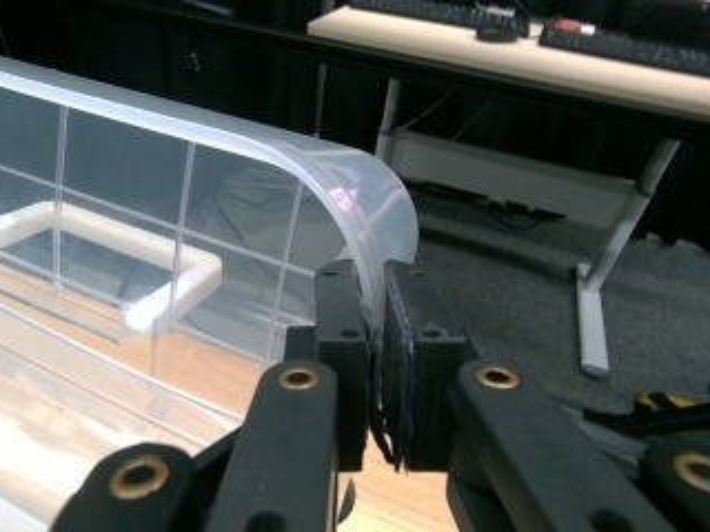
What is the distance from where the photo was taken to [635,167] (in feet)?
5.09

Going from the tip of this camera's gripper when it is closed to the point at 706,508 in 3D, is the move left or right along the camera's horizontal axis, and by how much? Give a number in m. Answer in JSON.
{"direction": "right", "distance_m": 0.033}

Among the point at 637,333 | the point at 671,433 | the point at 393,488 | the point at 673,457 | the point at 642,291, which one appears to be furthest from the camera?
the point at 642,291

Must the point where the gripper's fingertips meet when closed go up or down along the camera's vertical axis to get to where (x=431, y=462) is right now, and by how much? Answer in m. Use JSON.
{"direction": "down", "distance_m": 0.025}

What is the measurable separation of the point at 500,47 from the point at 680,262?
4.249ft

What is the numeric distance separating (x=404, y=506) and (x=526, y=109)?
64.76 inches

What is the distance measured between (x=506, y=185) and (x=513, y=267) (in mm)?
315

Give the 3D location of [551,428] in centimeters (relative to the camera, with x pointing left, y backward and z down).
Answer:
(-2.5, -6.2, 2.1)

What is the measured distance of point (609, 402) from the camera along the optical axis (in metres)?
1.28

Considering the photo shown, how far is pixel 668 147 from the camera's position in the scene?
51.83 inches

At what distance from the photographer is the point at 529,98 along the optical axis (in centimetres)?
84.0

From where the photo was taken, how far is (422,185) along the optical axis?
82.41 inches

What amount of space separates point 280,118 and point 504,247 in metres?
1.03

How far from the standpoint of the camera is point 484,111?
171.9 cm

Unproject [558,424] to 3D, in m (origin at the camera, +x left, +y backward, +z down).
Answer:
(-0.026, -0.062, 0.020)

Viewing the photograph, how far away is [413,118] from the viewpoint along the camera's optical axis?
1.70 m

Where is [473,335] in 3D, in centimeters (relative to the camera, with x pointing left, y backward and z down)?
(-34.1, -141.6, 20.3)

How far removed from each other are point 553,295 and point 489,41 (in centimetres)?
86.8

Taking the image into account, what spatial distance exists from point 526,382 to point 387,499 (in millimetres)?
294

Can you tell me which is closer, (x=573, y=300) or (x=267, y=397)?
(x=267, y=397)

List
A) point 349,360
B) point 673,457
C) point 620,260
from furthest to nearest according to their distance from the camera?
point 620,260 > point 349,360 > point 673,457

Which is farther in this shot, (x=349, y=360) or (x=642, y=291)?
(x=642, y=291)

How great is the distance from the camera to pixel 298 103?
1.95 meters

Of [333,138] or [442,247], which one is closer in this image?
[442,247]

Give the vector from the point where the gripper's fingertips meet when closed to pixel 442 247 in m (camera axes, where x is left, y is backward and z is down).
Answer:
(-0.309, -1.642, -0.076)

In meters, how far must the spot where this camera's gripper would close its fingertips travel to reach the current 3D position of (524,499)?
0.06

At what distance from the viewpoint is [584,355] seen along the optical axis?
1366 millimetres
